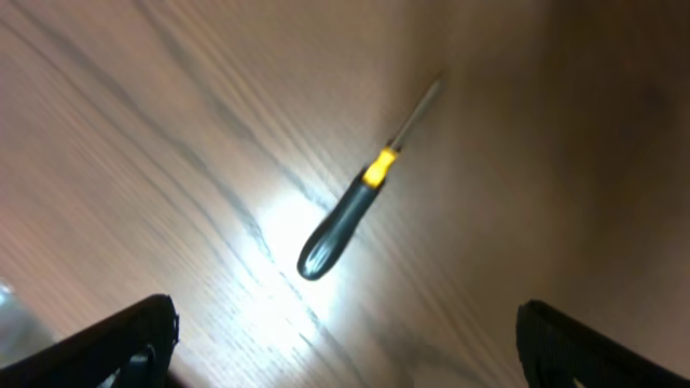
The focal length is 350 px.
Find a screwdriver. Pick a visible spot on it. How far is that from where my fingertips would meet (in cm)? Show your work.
Where the fingertips would meet: at (343, 318), depth: about 9.5 cm
Screwdriver: at (329, 238), depth: about 22.2 cm
Ahead = object depth - fingertip depth = 22.2 - 9.5 = 12.7 cm
Right of the fingertips: about -1.1 cm
Down from the fingertips: about -0.6 cm
Straight-line distance = sqrt(ahead^2 + right^2 + down^2) = sqrt(12.7^2 + (-1.1)^2 + (-0.6)^2) = 12.8 cm
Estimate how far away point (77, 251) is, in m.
0.273
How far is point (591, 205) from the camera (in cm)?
21.0
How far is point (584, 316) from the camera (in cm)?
22.4
